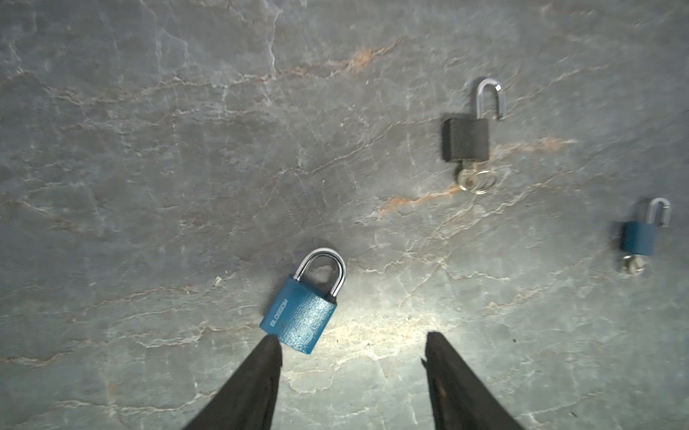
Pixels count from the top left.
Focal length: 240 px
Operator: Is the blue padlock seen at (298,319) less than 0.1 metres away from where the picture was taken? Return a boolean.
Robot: false
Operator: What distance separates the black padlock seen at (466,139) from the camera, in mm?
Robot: 172 millimetres
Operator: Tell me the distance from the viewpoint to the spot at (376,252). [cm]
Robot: 17.5 centimetres
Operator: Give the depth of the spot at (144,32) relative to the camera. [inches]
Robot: 6.0 inches
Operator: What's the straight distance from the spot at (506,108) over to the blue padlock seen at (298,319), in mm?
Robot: 213 millimetres
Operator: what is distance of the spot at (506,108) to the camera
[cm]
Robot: 19.0 centimetres
